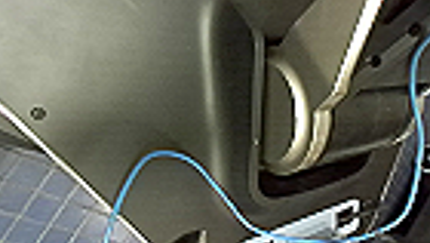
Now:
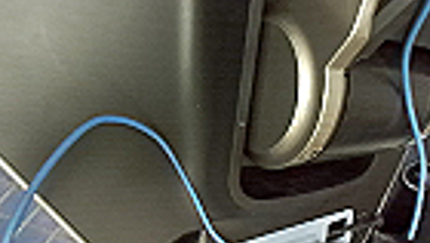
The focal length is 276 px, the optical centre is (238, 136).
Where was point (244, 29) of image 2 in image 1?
[251, 72]
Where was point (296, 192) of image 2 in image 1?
[304, 189]
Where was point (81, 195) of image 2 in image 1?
[143, 207]
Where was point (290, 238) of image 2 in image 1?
[305, 226]
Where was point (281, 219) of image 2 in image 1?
[295, 212]
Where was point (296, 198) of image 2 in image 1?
[305, 194]
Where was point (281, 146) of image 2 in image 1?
[287, 158]
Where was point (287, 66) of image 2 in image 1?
[285, 103]
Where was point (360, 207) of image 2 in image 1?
[365, 195]
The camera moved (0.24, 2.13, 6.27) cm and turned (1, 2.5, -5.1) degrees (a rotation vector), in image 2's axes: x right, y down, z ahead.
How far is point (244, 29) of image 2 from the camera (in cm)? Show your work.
Match in image 1: (251, 72)
Lens distortion: small
Corrected for the turn = (251, 72) rotated by (-1, -2.5, 5.1) degrees = (244, 78)
Shift in y = 78 - 29 = 49 px
Pixels from centre = 78 - 136 = -58 px
Depth = (focal length × move down - pixels from centre × move ahead) / shift = (276 × 2.13 - (-58) × 6.27) / 49 = (587.88 - (-363.66)) / 49 = 951.54 / 49 = 19.4 cm
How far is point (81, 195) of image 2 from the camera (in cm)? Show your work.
Match in image 1: (143, 207)
Lens distortion: small
Corrected for the turn = (143, 207) rotated by (-1, -2.5, 5.1) degrees = (123, 204)
Shift in x = 123 - 81 = 42 px
Pixels from centre = 123 - 238 = -115 px
Depth = (focal length × move right - pixels from centre × move ahead) / shift = (276 × 0.24 - (-115) × 6.27) / 42 = (66.24 - (-721.05)) / 42 = 787.29 / 42 = 18.7 cm
